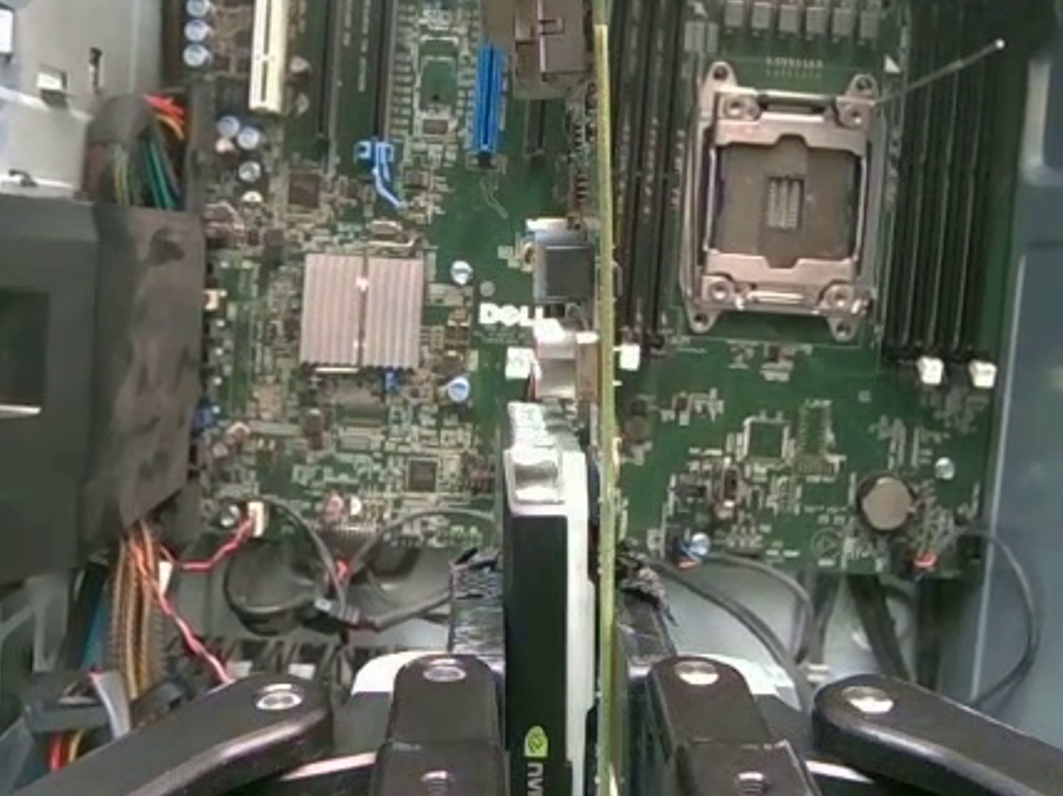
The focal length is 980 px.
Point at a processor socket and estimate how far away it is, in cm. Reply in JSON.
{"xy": [787, 167], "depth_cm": 37.3}
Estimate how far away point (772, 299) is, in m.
0.374
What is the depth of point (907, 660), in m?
0.403
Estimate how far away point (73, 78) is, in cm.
29.3
